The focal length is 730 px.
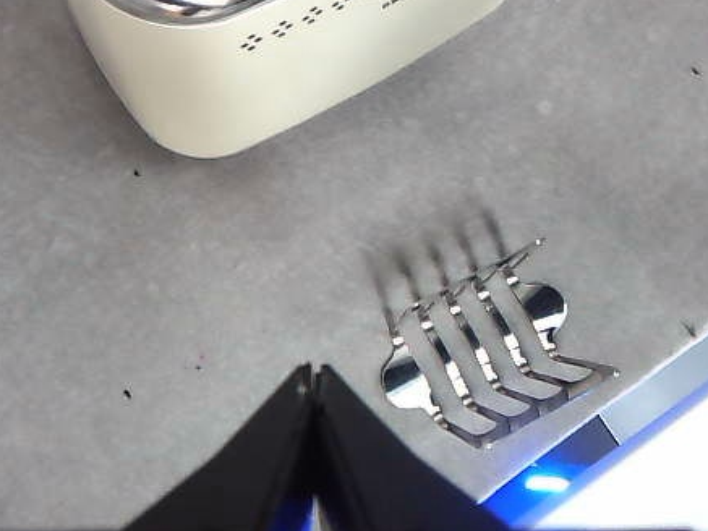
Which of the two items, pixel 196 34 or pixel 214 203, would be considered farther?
pixel 214 203

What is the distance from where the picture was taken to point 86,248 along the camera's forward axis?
0.401 metres

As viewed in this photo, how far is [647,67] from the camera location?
18.48 inches

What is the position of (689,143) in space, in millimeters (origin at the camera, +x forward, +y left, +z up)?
(465, -206, 76)

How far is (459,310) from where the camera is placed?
1.385 ft

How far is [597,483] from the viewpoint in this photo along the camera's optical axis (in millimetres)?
429

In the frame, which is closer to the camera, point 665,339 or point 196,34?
point 196,34

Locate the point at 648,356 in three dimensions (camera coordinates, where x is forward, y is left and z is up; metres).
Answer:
(0.438, -0.169, -0.052)

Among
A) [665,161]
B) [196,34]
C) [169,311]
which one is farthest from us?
[665,161]

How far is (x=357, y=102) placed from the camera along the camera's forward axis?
43.9cm

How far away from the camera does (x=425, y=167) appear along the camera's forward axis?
1.437ft

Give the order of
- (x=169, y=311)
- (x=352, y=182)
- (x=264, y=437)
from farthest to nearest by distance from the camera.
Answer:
1. (x=352, y=182)
2. (x=169, y=311)
3. (x=264, y=437)

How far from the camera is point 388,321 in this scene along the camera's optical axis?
1.375 ft

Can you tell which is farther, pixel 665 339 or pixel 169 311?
pixel 665 339

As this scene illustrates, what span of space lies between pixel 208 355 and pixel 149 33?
197mm

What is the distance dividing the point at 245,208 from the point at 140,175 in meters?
0.063

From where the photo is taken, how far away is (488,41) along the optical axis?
0.458m

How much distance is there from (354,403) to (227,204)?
31.9 centimetres

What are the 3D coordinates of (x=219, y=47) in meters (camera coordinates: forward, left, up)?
(0.268, 0.050, 0.081)

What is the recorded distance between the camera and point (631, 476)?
43.2 cm

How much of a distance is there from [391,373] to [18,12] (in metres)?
0.301

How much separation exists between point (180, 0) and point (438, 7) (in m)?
0.159

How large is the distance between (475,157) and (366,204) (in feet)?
0.239
